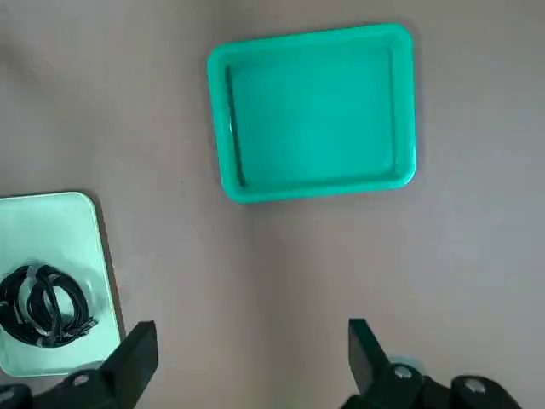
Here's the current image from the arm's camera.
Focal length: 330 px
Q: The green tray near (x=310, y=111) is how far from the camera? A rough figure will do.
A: 0.57 m.
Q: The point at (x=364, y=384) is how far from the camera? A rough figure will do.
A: 0.11 m.
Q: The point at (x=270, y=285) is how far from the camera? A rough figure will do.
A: 0.63 m.
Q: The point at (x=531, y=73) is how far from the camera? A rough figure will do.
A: 0.54 m.
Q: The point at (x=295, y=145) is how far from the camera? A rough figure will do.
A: 0.58 m.
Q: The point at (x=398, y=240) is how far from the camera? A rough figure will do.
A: 0.60 m.
